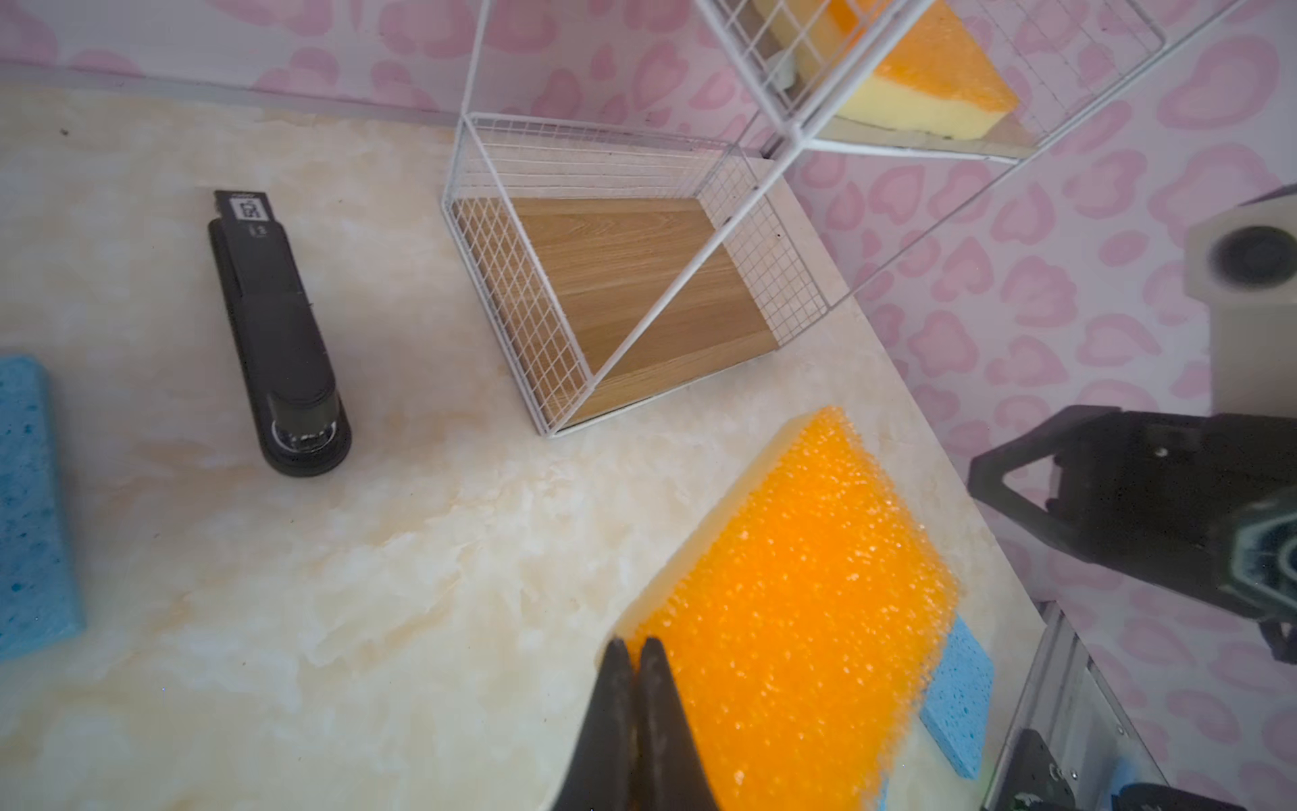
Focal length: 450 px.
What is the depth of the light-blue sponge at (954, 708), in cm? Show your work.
Physical span ≈ 12.0 cm
Opposite edges: (948, 758), (966, 626)
Apparent span = sqrt((966 - 948)^2 + (758 - 626)^2) = 133 px
Depth = focal length * physical span / apparent span = 450 * 12.0 / 133 = 40.6 cm
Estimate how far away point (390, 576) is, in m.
0.252
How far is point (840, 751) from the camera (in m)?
0.106
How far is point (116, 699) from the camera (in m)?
0.188
